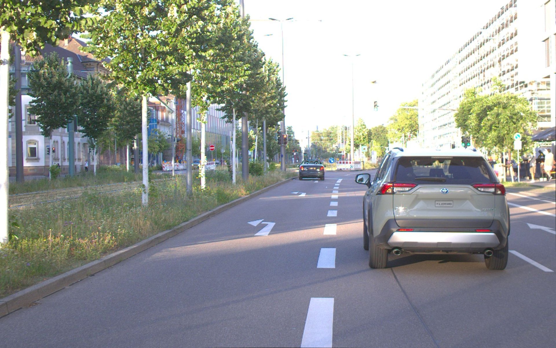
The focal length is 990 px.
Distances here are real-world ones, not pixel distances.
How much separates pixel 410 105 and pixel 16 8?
2636 inches

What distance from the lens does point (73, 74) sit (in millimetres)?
53847

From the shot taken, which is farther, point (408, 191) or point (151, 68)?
point (151, 68)

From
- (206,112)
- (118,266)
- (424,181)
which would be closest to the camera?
(424,181)

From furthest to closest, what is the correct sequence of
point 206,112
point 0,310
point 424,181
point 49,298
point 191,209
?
point 206,112, point 191,209, point 424,181, point 49,298, point 0,310

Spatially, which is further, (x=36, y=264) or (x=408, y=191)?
(x=408, y=191)

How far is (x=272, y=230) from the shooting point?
66.4 feet

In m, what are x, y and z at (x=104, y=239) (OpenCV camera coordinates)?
(-2.58, 1.02, 14.89)

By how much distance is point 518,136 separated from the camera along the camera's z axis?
5549 centimetres

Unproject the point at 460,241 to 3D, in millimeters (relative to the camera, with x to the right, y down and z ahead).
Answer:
(2220, 853, 11987)

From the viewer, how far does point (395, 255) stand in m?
12.6

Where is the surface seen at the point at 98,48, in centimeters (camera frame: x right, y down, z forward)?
(-415, -283, 2313)

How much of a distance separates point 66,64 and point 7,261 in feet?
147

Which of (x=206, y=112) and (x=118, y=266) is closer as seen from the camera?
(x=118, y=266)

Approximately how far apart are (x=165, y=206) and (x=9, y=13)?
10.3 meters

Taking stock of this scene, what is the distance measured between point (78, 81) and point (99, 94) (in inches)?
380

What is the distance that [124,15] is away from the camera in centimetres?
2221

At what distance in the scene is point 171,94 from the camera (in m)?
23.3

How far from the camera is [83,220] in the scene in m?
18.1

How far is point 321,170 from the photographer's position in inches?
2580

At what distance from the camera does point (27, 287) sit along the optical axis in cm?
1060

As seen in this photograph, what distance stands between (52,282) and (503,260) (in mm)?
5455

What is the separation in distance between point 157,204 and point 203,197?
500 centimetres
